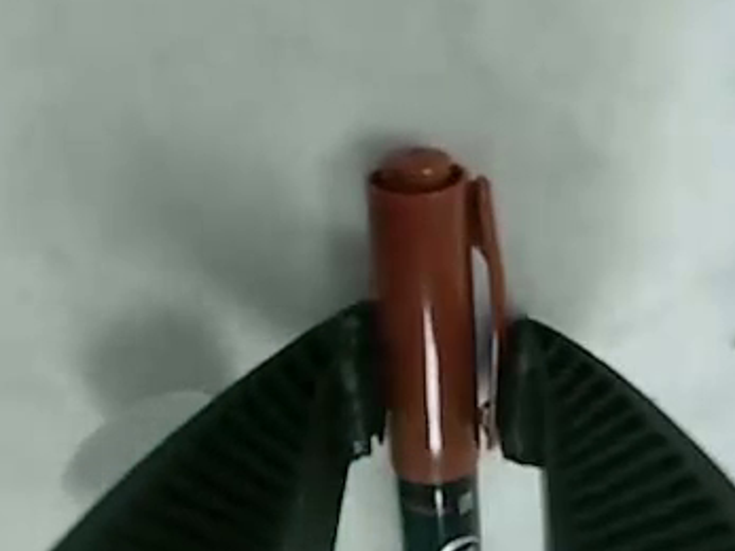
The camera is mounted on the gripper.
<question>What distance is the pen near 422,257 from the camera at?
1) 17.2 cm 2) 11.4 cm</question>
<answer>2</answer>
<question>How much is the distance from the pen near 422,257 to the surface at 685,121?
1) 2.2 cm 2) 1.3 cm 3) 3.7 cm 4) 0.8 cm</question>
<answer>3</answer>
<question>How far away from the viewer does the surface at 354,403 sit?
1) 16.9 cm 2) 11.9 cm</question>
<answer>2</answer>
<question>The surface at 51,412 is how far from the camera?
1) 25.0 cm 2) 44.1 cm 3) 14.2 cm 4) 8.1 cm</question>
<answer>3</answer>
